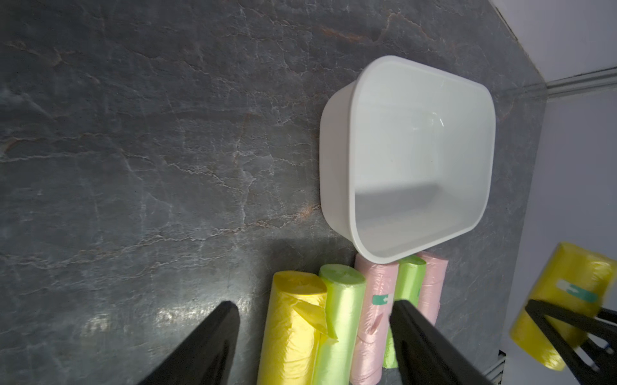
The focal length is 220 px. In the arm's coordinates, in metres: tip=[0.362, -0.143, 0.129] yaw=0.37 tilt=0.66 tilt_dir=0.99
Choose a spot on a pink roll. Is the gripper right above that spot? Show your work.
Pink roll: pixel (380, 274)
Where the gripper would land: (241, 239)
Gap right in the image ≈ 0.133 m
Gap up in the image ≈ -0.049 m
Image right, in the arm's axes = (cos(yaw), sin(yaw)) = (cos(0.37), sin(0.37)) = (0.932, 0.362)
Image up, in the arm's axes = (-sin(yaw), cos(yaw)) = (-0.362, 0.932)
Move = gap right × image right + gap up × image up = 0.133 × (0.932, 0.362) + (-0.049) × (-0.362, 0.932) = (0.142, 0.002) m
New position = tip + move = (0.362, -0.143) + (0.142, 0.002) = (0.504, -0.141) m
Length of the move = √(0.142² + 0.002²) = 0.142 m
Lined up (within 0.02 m)? 0.142 ≥ 0.02, so no
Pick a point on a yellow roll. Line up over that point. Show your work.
Yellow roll: pixel (296, 326)
Where the gripper would land: (241, 239)
Gap right in the image ≈ 0.031 m
Gap up in the image ≈ -0.063 m
Image right, in the arm's axes = (cos(yaw), sin(yaw)) = (cos(0.37), sin(0.37)) = (0.932, 0.362)
Image up, in the arm's axes = (-sin(yaw), cos(yaw)) = (-0.362, 0.932)
Move = gap right × image right + gap up × image up = 0.031 × (0.932, 0.362) + (-0.063) × (-0.362, 0.932) = (0.052, -0.047) m
New position = tip + move = (0.362, -0.143) + (0.052, -0.047) = (0.414, -0.190) m
Length of the move = √(0.052² + (-0.047)²) = 0.070 m
Already lined up (within 0.02 m)? 0.070 ≥ 0.02, so no
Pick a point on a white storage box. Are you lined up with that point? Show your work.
White storage box: pixel (408, 127)
Where the gripper would land: (241, 239)
Gap right in the image ≈ 0.219 m
Gap up in the image ≈ 0.108 m
Image right, in the arm's axes = (cos(yaw), sin(yaw)) = (cos(0.37), sin(0.37)) = (0.932, 0.362)
Image up, in the arm's axes = (-sin(yaw), cos(yaw)) = (-0.362, 0.932)
Move = gap right × image right + gap up × image up = 0.219 × (0.932, 0.362) + 0.108 × (-0.362, 0.932) = (0.165, 0.180) m
New position = tip + move = (0.362, -0.143) + (0.165, 0.180) = (0.527, 0.037) m
Length of the move = √(0.165² + 0.180²) = 0.244 m
Lined up (within 0.02 m)? 0.244 ≥ 0.02, so no
